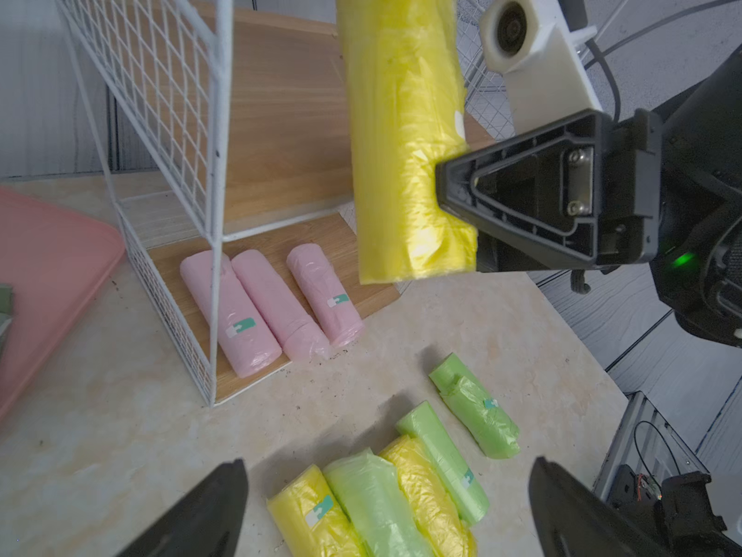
1. Is the pink roll at column 302, row 339 more than 9 cm in width?
No.
2. Distance from camera: which is greater, the yellow roll at column 435, row 511 or the green roll at column 419, row 424?
The green roll.
3. What's the real length of the pink roll at column 302, row 339, longest dimension?
14.1 cm.
